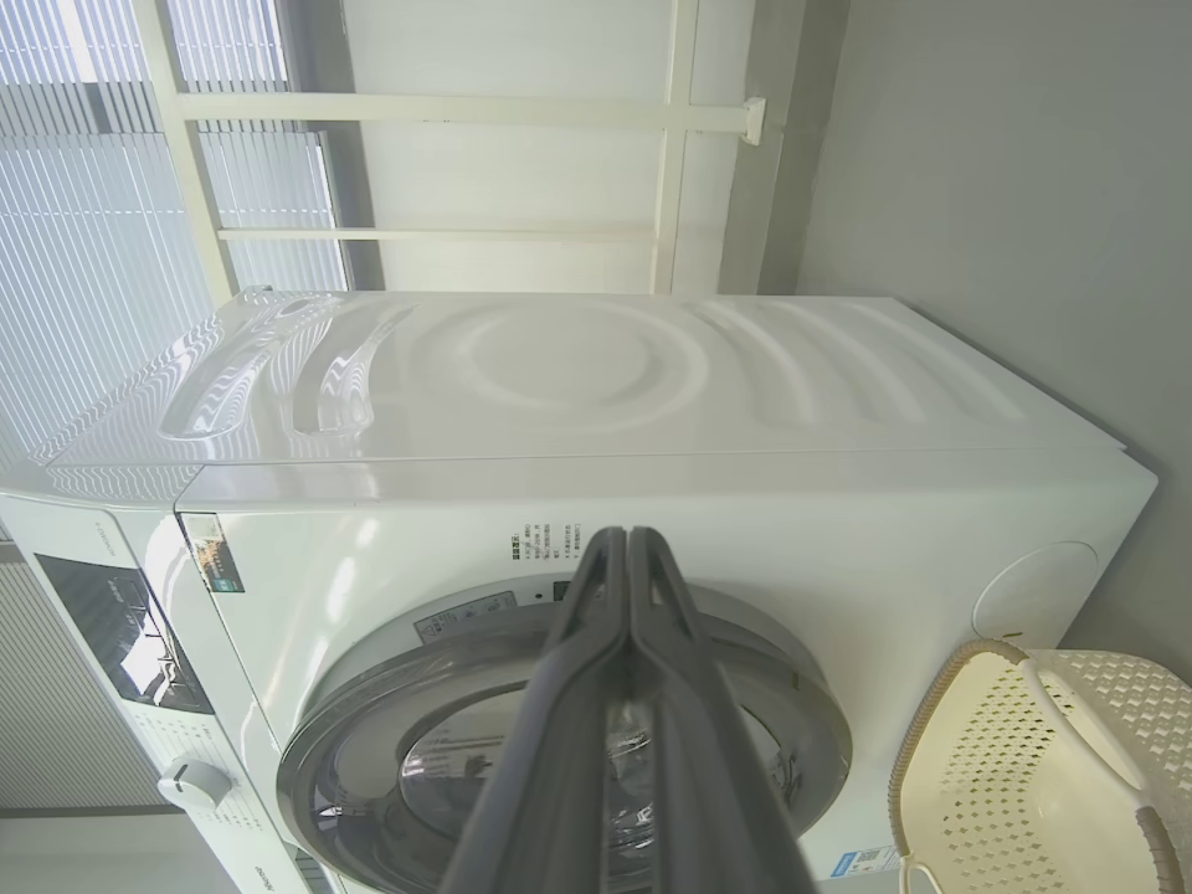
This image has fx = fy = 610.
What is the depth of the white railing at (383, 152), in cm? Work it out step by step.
Actual size ≈ 88.3 cm
Endpoints: (170, 152), (684, 152)
Size in the image = 684 - 170 = 514 px
Depth = focal length * actual size / size in the image = 610 * 88.3 / 514 = 104.8 cm
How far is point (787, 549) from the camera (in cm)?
43.1
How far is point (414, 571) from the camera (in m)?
0.410
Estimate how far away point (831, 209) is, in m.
1.005
